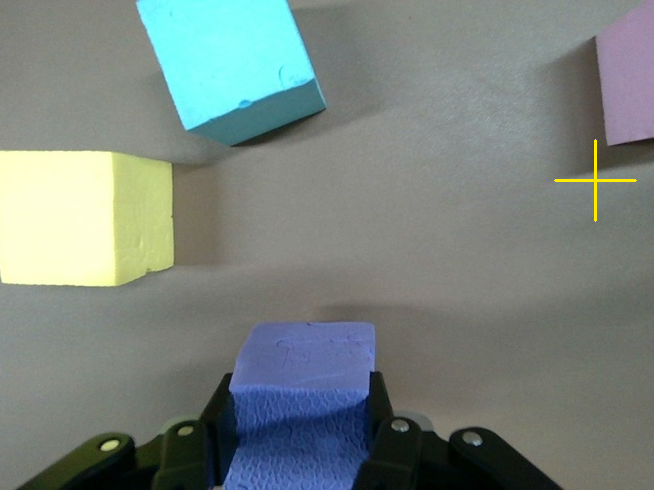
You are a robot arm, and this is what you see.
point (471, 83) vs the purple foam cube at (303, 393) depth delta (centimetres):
8.1
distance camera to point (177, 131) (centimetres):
23.2
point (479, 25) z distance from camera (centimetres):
21.2
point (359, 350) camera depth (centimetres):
16.0
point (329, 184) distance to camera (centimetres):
22.8
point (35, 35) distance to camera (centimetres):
23.3
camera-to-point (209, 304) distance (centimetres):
24.1
